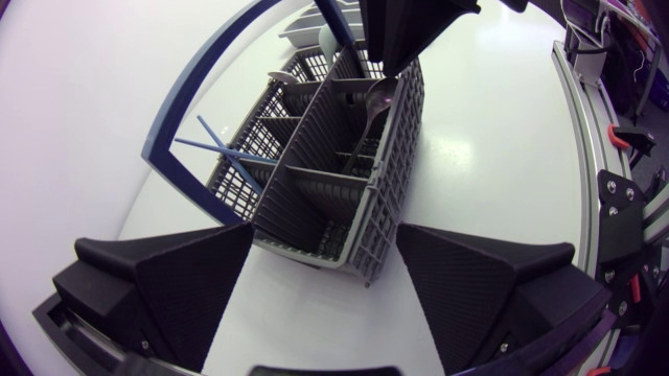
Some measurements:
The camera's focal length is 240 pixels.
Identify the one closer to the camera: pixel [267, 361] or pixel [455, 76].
pixel [267, 361]
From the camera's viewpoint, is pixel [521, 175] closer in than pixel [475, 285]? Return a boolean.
false
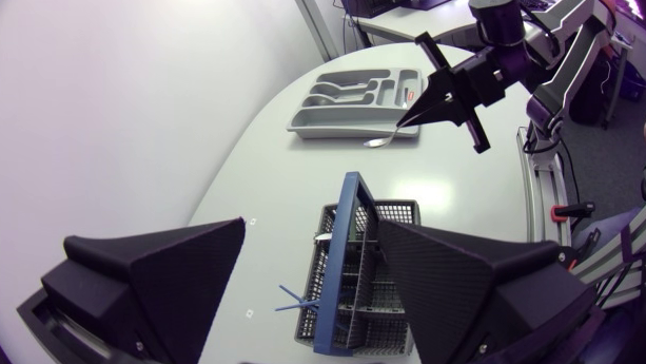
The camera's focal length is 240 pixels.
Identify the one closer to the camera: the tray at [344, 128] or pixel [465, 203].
pixel [465, 203]
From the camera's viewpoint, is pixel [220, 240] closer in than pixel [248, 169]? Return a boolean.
true
